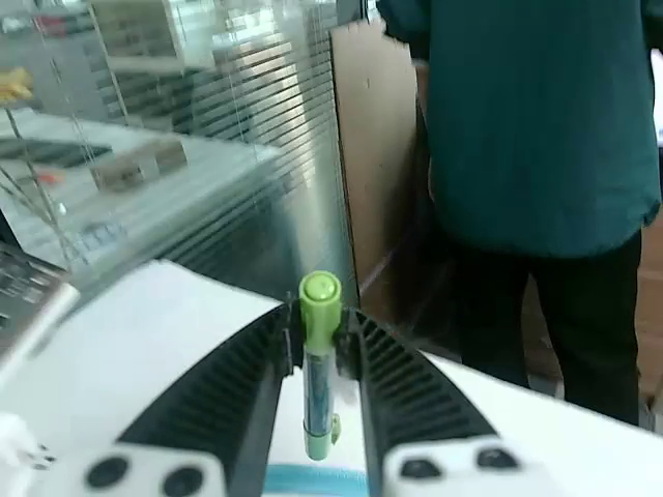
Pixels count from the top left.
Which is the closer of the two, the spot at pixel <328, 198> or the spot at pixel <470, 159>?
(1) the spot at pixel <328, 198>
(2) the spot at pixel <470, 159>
2

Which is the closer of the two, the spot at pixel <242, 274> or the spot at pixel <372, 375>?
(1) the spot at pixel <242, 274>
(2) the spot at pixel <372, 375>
2

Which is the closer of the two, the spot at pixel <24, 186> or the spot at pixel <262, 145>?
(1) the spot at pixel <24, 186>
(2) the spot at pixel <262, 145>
1

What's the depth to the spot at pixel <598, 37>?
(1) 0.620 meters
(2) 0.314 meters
1

